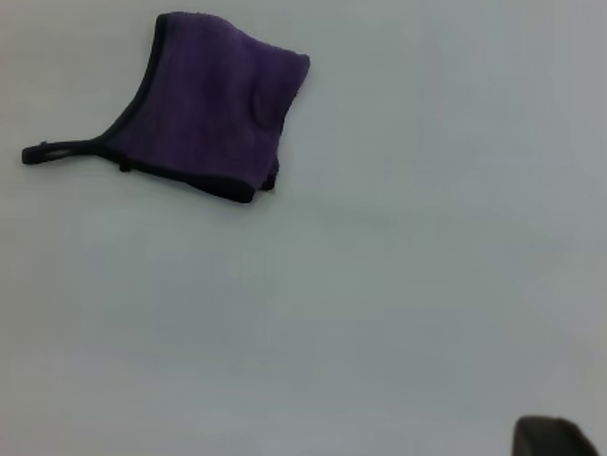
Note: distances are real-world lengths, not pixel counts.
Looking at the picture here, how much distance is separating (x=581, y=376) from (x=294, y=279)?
0.563 ft

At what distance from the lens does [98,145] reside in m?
0.566

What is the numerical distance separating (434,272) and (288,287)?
0.088m

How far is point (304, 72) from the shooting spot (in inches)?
23.93

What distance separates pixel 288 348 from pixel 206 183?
0.122m

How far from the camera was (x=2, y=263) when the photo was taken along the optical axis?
524 mm

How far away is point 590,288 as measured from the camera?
535 mm

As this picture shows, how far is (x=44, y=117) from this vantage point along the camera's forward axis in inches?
22.91

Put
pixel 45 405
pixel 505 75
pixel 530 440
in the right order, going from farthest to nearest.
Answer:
pixel 505 75, pixel 45 405, pixel 530 440

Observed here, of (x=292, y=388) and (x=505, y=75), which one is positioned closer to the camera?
(x=292, y=388)

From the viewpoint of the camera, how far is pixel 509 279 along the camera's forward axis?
0.536 m

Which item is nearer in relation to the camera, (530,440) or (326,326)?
(530,440)

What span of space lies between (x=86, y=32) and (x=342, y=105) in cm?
18.7

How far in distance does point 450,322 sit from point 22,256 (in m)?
0.256

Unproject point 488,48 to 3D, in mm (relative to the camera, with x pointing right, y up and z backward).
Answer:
(130, 126, -633)

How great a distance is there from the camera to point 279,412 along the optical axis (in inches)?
19.06

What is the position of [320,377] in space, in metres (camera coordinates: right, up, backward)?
(0.009, -0.084, -0.496)

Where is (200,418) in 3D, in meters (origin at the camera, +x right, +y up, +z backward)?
(-0.056, -0.103, -0.480)

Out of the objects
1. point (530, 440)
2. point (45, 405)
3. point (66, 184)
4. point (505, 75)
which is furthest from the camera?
point (505, 75)

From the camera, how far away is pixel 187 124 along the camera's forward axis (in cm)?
57.8

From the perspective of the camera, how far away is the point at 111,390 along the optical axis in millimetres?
486

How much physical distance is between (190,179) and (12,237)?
113mm
